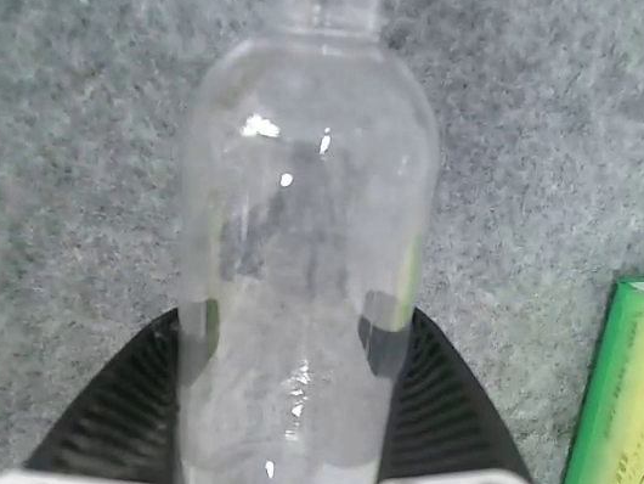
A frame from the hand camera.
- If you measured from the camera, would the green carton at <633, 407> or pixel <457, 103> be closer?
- Pixel <457, 103> is closest.
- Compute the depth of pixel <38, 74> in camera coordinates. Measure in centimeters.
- I'd say 13.8 centimeters.
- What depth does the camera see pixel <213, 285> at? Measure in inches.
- It's 6.0 inches away.
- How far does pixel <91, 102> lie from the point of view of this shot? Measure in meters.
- I'd estimate 0.144 meters.
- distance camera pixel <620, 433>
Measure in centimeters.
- About 20.5 centimeters from the camera.
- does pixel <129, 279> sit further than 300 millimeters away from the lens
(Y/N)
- N.
